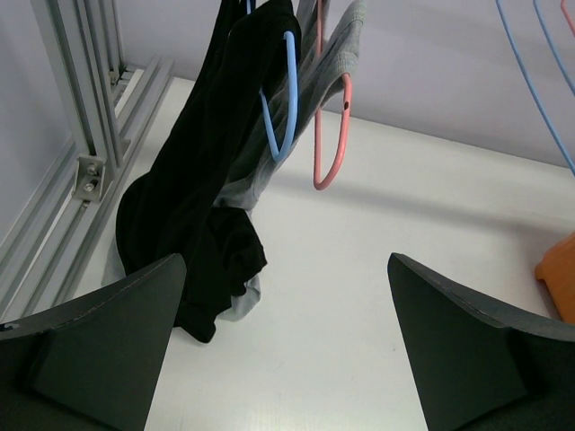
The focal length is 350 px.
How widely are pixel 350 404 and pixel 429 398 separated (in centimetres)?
34.5

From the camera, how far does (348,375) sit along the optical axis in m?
0.432

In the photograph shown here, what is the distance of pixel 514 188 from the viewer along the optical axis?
2.495 feet

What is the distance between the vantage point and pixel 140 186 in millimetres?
375

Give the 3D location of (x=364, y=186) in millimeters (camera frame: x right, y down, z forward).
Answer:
(137, -63, 644)

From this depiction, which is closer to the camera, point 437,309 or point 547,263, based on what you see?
point 437,309

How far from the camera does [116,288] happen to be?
10.2 centimetres

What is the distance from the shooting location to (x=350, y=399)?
0.416 m

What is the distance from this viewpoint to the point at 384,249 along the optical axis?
567mm

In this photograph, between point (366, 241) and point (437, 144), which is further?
point (437, 144)

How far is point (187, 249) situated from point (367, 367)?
290mm

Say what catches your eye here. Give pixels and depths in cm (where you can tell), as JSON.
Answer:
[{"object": "grey garment", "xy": [340, 49], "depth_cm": 20.0}, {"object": "black garment", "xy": [202, 206], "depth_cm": 26.8}, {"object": "pink hanger", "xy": [331, 135]}, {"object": "blue hanger", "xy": [292, 90]}]

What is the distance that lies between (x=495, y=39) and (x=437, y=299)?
748mm

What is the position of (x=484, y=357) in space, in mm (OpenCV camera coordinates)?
(44, 31, 78)

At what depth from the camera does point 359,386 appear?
0.427 metres

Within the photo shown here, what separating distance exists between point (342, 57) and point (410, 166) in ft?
1.832

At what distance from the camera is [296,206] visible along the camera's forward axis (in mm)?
574

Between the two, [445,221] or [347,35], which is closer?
[347,35]
